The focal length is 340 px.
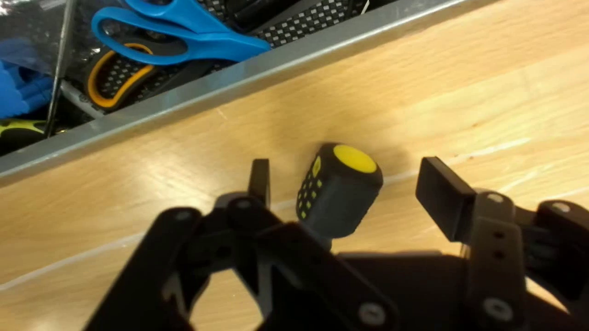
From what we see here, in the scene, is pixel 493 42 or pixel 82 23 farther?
pixel 82 23

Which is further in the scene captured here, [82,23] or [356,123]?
[82,23]

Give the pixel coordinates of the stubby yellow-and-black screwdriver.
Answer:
(340, 188)

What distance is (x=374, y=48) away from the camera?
0.164m

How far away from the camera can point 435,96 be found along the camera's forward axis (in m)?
0.177

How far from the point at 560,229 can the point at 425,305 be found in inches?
2.47

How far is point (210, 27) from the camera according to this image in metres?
0.261

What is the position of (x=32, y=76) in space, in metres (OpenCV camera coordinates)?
(-0.215, -0.075, 0.277)

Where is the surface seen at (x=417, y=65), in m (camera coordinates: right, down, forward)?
(0.061, -0.051, 0.168)

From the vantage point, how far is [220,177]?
203 millimetres

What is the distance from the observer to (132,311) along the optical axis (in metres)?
0.073

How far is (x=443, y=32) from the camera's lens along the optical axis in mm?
160

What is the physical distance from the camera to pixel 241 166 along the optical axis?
19.9 centimetres

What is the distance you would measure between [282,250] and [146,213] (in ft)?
0.533

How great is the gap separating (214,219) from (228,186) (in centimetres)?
9.8

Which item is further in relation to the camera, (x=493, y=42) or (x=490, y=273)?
(x=493, y=42)

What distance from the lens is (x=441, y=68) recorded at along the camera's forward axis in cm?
16.9
